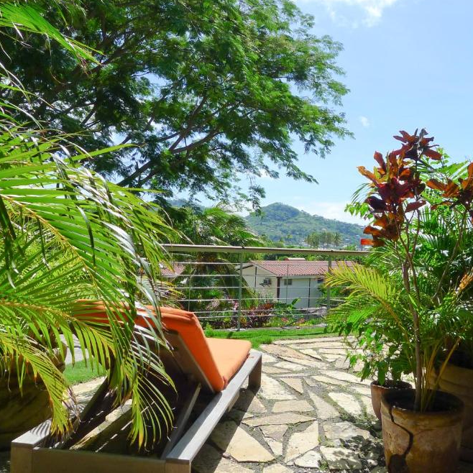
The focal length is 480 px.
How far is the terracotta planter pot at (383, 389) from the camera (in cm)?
288.3
